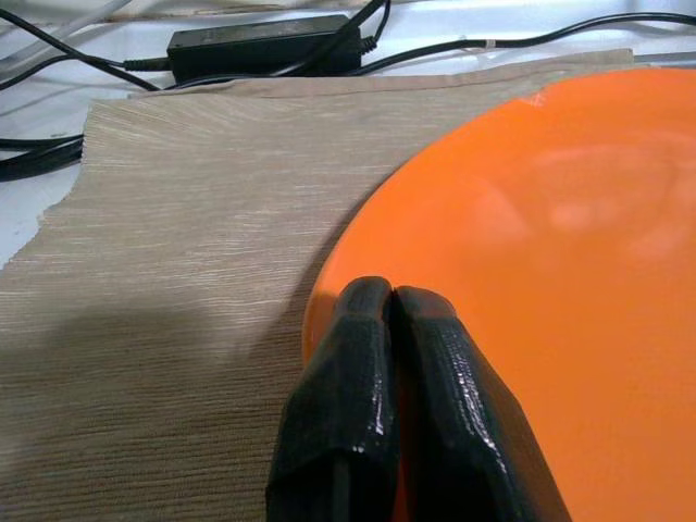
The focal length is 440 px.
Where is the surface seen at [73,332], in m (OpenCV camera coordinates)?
(-0.089, 0.023, 0.140)

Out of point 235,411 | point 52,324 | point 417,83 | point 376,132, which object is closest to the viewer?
point 235,411

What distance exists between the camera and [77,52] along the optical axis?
0.31 metres

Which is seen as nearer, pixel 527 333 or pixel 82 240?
pixel 527 333

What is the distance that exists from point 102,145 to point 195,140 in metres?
0.05

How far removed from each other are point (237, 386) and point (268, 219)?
0.08 m

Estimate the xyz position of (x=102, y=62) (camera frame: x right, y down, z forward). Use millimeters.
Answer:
(-181, -145, 317)

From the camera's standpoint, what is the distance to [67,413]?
119 mm

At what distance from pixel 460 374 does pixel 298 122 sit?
217 mm

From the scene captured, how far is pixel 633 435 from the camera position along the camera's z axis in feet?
0.33

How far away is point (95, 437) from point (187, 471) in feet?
0.10

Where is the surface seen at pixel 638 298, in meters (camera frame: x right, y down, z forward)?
(0.083, 0.011, 0.125)

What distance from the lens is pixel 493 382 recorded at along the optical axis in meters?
0.07

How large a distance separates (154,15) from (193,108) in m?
0.15

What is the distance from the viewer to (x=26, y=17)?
0.33 m

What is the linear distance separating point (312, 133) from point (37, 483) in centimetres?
19.2

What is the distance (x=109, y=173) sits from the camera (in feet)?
0.71

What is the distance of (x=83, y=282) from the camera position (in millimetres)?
158

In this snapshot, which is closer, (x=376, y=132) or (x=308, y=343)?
(x=308, y=343)

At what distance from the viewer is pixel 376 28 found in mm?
333

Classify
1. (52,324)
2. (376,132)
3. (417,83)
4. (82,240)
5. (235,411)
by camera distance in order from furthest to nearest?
(417,83) → (376,132) → (82,240) → (52,324) → (235,411)

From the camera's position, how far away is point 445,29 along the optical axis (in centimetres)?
35.8

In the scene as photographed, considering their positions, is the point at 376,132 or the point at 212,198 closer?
the point at 212,198
